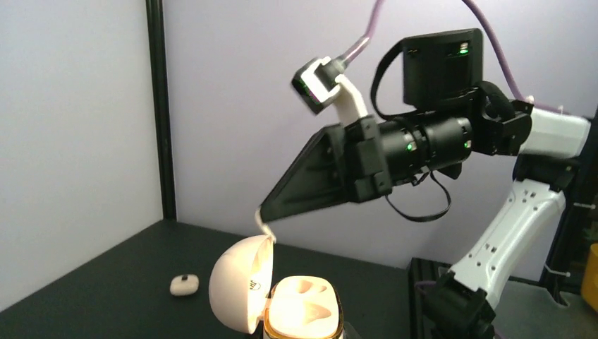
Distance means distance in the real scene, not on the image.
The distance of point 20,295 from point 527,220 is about 35.7in.
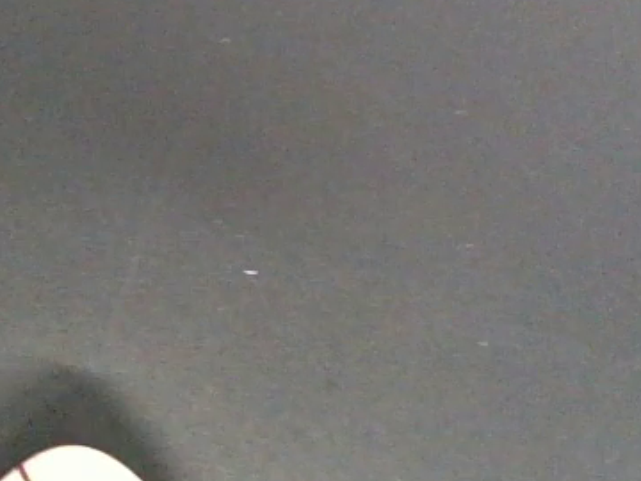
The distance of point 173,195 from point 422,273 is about 2.4in.
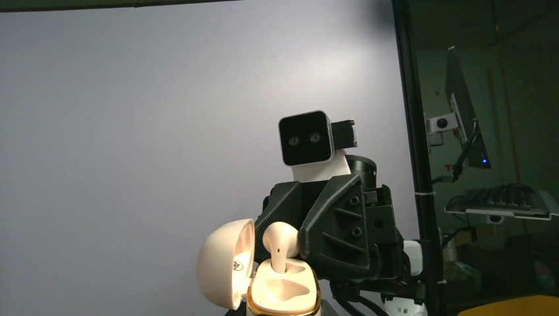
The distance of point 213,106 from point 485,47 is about 65.9in.
